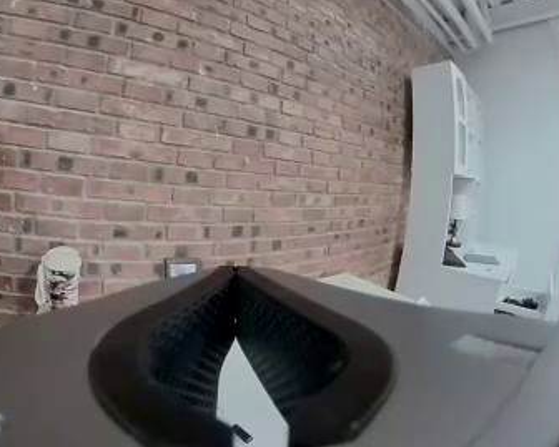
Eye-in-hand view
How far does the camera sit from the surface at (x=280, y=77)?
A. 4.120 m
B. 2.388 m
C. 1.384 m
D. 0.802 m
D

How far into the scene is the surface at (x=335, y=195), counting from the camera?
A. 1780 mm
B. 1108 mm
B

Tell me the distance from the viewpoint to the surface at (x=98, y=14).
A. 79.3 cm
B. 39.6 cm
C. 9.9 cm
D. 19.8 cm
B

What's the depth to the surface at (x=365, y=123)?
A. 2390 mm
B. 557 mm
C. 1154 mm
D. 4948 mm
C

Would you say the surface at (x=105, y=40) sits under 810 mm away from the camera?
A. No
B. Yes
B

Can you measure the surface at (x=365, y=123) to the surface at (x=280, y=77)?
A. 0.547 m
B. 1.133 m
A

